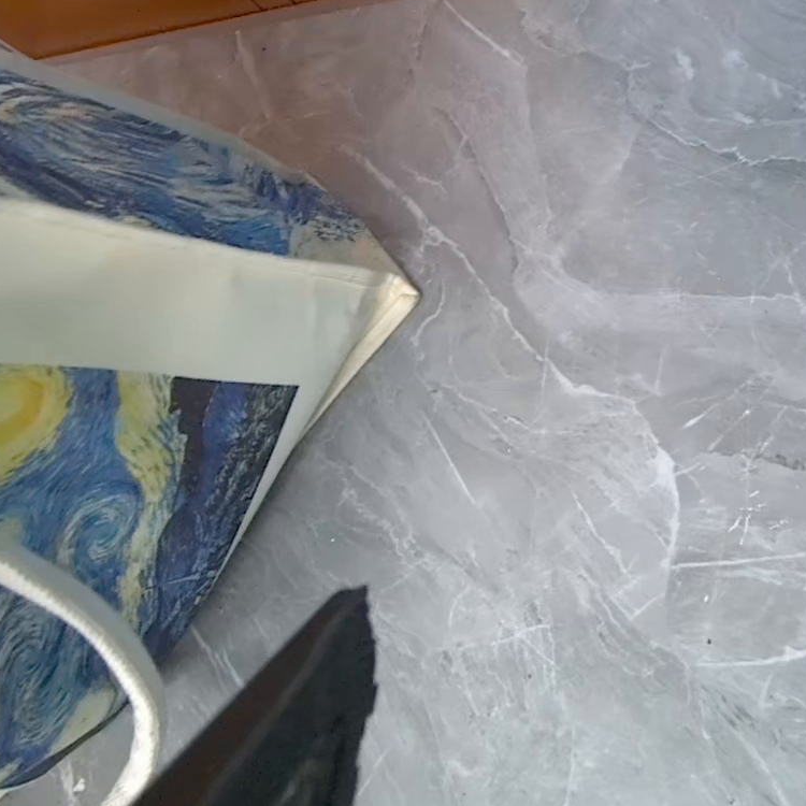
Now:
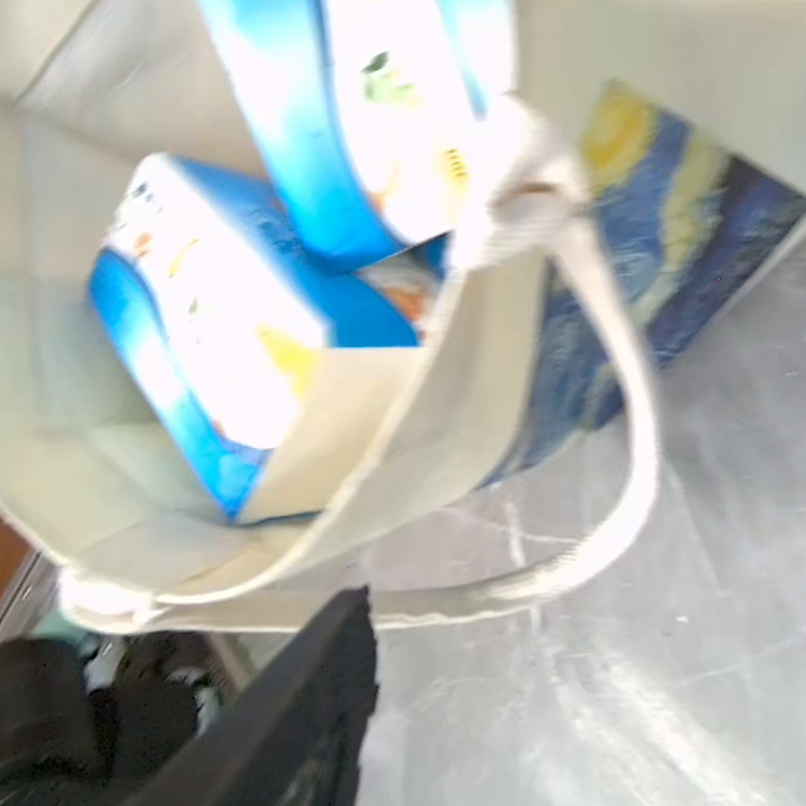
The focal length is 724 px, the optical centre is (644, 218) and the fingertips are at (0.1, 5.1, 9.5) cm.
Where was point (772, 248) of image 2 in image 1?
[271, 440]
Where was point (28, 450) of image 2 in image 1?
out of view
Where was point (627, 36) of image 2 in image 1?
out of view
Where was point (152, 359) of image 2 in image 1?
out of view
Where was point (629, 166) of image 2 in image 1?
[54, 426]
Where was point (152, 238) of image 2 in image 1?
out of view
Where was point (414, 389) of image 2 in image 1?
out of view
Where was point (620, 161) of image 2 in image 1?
[41, 426]
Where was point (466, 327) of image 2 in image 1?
out of view
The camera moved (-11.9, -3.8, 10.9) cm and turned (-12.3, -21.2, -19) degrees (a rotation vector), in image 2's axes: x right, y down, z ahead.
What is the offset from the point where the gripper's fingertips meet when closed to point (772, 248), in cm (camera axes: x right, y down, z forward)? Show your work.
In image 1: (271, 440)
Lens distortion: small
With the camera's turn undone = (271, 440) rotated by (12.3, 21.2, 19) degrees = (549, 191)
Shift in x = 549 - 772 = -223 px
Pixels from centre = 549 - 644 = -95 px
Depth = (focal length · move right - pixels from centre · move ahead) / shift = (724 · (-11.9) - (-95) · 10.9) / (-223) = (-8615.6 - (-1035.5)) / (-223) = -7580.1 / (-223) = 34.0 cm
Right of the camera = (x - centre x) · depth / focal length = (772 - 644) · 34.0 / 724 = 6.0 cm
Down from the camera = (y - centre y) · depth / focal length = (248 - 218) · 34.0 / 724 = 1.4 cm
From the fingertips = (right, down, depth) - fingertips = (6.0, 1.4, 34.0) - (0.1, 5.1, 9.5) = (5.9, -3.7, 24.5) cm
Between the fingers? no
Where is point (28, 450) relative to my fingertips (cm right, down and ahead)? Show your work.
In image 1: out of view, so can't triangulate
Estimated depth ≈ 23.2 cm
Right of the camera ≈ -19.8 cm
Down from the camera ≈ 7.0 cm
From the fingertips = (right, down, depth) - fingertips = (-19.8, 7.0, 23.2) - (0.1, 5.1, 9.5) = (-19.9, 1.9, 13.7) cm
Between the fingers? no
